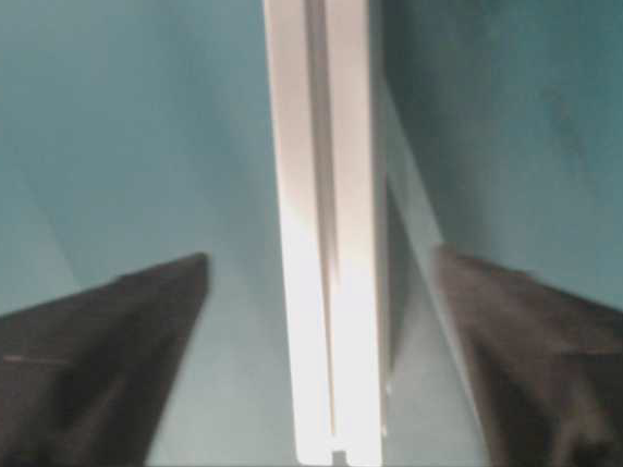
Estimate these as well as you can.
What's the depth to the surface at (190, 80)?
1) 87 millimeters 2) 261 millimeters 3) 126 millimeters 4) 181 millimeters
2)
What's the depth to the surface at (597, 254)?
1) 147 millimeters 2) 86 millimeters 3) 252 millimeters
3)
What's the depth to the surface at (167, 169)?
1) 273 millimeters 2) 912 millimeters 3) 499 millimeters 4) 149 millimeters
1)
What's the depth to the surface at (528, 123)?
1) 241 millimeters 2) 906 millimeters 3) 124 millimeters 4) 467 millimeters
1)
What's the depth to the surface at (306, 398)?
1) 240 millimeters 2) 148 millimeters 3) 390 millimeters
1)
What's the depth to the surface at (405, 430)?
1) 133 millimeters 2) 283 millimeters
2)
